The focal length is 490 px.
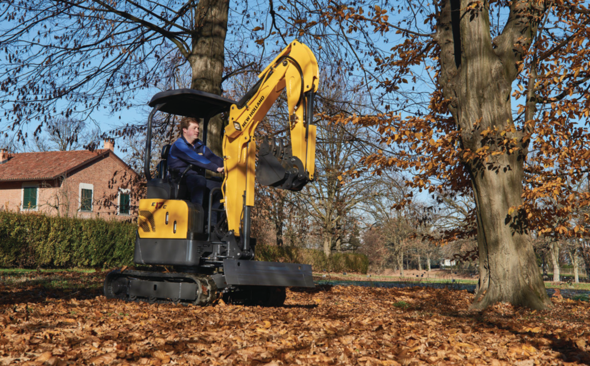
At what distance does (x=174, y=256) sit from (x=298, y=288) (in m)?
4.18

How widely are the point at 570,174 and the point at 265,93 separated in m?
4.73

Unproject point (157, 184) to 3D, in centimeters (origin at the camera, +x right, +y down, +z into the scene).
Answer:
(-191, 2, 686)

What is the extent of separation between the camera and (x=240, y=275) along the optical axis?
6.04 m

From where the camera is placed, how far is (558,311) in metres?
6.87

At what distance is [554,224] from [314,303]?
4425mm

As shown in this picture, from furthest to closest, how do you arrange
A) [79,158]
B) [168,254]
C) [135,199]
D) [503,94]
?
[79,158]
[135,199]
[503,94]
[168,254]

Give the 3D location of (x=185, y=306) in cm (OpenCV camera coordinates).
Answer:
(-139, 157, 624)

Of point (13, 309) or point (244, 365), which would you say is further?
point (13, 309)

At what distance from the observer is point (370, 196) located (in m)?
30.4

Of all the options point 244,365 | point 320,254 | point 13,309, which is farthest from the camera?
point 320,254

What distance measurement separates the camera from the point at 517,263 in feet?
23.8

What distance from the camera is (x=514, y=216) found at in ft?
24.2

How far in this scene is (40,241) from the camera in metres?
18.1

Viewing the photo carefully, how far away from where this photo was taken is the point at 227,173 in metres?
6.76

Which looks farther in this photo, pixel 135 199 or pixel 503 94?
pixel 135 199

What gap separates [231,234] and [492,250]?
395 centimetres

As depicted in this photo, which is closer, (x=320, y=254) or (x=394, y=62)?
(x=394, y=62)

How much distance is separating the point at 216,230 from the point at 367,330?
9.21 ft

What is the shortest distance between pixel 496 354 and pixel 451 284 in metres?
8.01

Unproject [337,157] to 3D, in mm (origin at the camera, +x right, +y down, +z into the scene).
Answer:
(2471, -1479, 28828)

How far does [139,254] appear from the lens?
272 inches

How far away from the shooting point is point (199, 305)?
6141 millimetres
